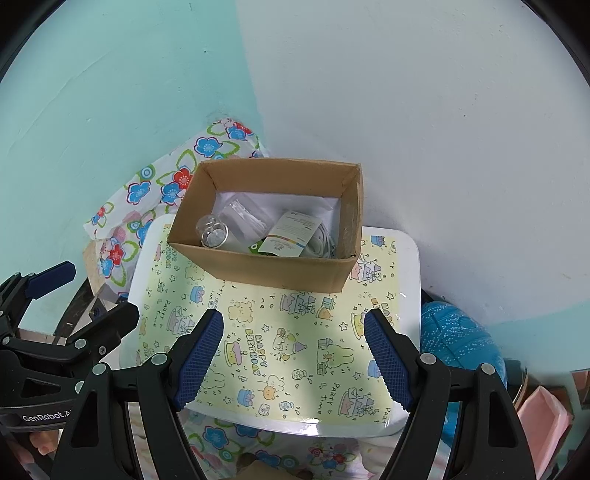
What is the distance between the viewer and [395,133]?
291mm

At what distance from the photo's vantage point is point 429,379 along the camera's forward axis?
0.212 ft

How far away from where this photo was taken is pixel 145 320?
398mm

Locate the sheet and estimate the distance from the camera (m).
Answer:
[295, 332], 0.356 m

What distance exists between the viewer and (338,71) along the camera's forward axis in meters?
0.266

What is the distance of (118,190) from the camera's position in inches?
19.63

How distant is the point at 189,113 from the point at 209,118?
0.075m

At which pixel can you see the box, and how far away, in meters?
[273,268], 0.282 meters

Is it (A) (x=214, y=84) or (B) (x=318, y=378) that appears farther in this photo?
(A) (x=214, y=84)

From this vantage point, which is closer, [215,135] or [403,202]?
[403,202]

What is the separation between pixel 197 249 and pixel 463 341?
0.456 metres

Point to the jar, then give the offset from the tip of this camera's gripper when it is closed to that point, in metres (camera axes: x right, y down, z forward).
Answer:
[214, 231], offset (-0.113, -0.063, 0.184)

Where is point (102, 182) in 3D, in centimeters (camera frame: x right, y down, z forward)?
(-53.1, -18.6, 44.7)

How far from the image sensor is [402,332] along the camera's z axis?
32.7 centimetres

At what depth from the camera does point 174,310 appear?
40.1cm

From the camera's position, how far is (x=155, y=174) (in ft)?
1.723

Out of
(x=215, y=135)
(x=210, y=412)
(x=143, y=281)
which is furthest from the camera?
(x=215, y=135)

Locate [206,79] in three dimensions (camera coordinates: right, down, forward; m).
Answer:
(-0.244, -0.481, 0.477)

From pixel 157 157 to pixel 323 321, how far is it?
2.018 feet

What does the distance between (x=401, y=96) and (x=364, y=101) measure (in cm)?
6.5
